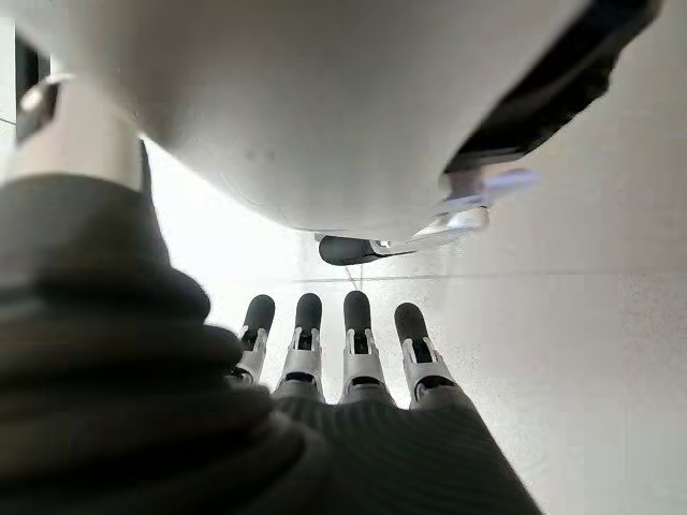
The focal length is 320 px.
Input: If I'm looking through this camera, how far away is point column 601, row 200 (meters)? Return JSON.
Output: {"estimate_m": 0.302}
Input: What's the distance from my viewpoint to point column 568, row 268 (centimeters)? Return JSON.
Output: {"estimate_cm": 31.3}
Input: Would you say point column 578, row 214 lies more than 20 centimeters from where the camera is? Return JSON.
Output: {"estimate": true}
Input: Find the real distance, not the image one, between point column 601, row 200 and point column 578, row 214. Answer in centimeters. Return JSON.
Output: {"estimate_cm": 2.3}
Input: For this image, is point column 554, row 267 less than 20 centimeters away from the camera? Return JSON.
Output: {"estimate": false}
